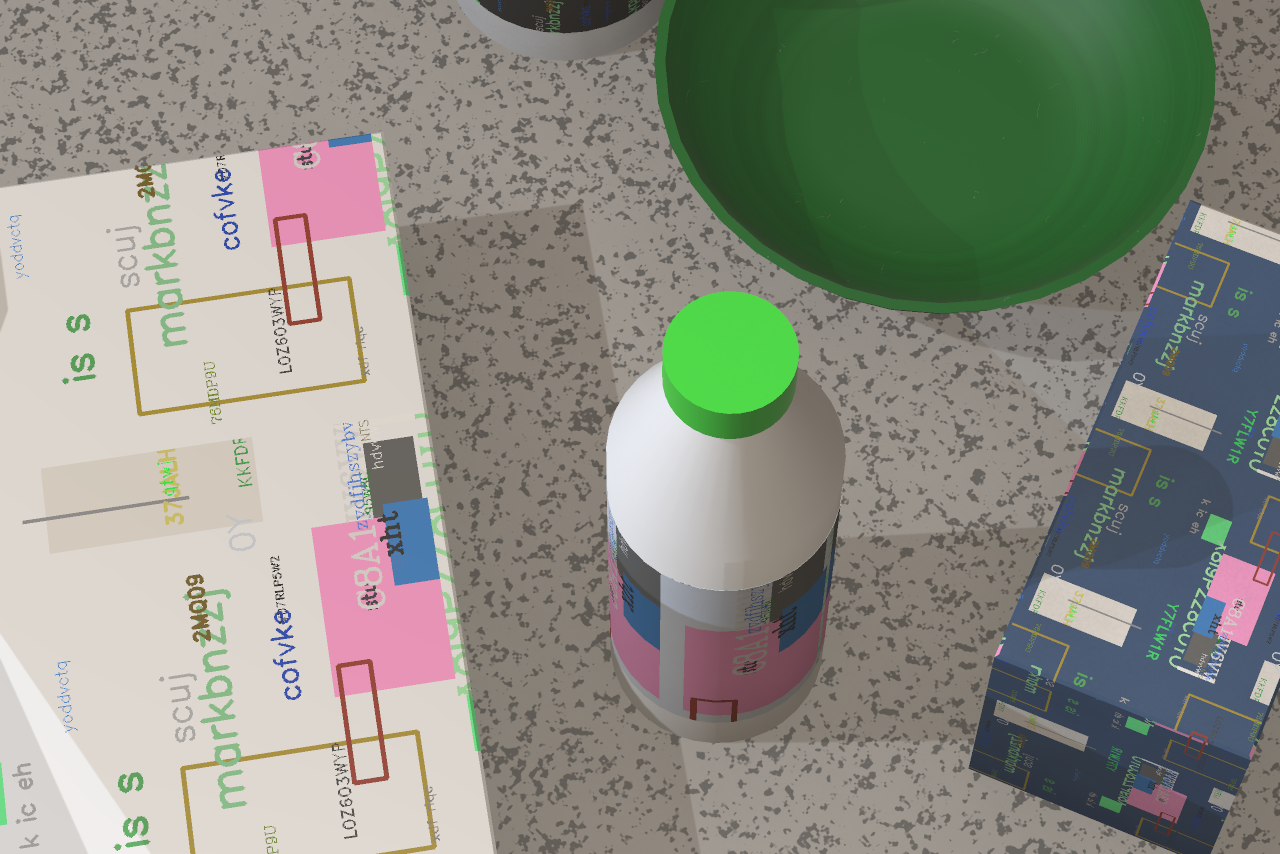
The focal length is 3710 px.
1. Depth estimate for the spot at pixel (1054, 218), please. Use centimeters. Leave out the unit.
101.3
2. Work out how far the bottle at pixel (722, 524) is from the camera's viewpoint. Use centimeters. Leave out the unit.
84.1
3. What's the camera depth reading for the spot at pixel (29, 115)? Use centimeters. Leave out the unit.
103.5
